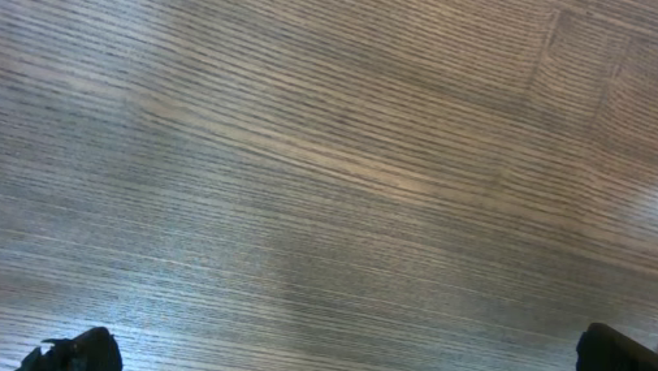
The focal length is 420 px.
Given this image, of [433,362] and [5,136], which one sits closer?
[5,136]

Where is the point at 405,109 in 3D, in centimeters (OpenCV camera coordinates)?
(3.4, -3.3, 18.6)

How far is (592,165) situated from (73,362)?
0.690ft

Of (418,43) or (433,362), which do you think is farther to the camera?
(433,362)

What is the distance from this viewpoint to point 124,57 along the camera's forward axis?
179mm

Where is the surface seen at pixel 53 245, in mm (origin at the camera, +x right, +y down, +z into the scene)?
(-120, 26, 191)

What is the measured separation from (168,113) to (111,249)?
6.5cm

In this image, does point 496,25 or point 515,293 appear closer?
point 496,25

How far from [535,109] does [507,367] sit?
13.0cm

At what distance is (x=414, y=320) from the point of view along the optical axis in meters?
0.202

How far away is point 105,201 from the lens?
18.8 cm

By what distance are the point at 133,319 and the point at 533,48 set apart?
0.219m

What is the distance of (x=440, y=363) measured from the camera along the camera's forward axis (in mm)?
206

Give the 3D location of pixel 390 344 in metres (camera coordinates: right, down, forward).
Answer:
(0.031, 0.078, 0.203)

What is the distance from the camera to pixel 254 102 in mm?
183

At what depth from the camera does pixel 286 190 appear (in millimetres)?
190

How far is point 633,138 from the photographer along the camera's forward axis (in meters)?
0.191

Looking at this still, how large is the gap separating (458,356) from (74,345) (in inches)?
6.93

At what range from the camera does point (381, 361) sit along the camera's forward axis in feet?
0.672

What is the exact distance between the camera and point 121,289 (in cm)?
19.5

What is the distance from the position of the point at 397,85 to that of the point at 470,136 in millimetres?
40
